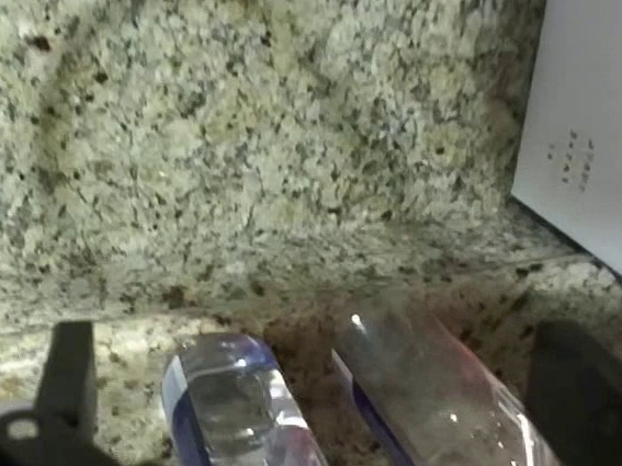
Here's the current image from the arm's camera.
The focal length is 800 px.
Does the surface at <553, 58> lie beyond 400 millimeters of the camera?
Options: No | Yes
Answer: Yes
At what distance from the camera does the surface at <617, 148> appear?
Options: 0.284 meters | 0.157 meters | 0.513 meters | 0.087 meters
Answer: 0.513 meters
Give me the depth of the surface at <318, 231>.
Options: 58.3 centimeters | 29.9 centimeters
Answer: 58.3 centimeters
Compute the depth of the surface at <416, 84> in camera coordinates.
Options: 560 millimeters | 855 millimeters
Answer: 560 millimeters
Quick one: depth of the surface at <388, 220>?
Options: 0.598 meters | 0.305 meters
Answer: 0.598 meters
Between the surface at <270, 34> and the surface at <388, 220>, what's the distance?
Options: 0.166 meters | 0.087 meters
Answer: 0.166 meters
